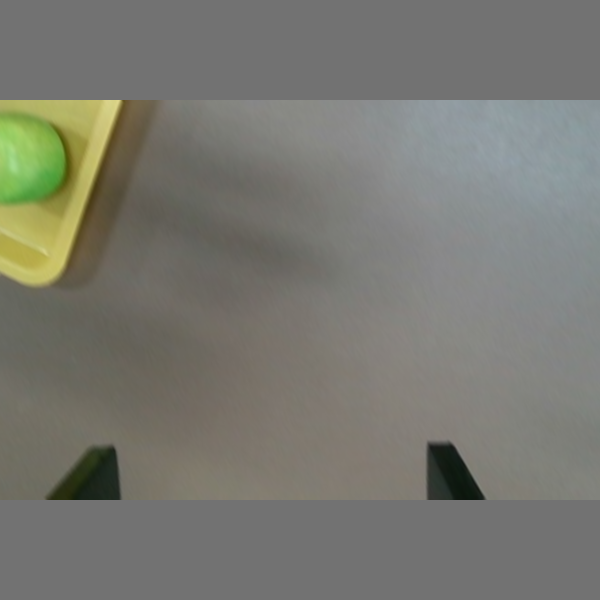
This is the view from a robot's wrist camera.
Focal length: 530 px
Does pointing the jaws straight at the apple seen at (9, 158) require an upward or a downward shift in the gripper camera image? Up
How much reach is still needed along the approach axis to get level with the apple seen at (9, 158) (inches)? 10.3 inches
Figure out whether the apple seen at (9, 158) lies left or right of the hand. Left
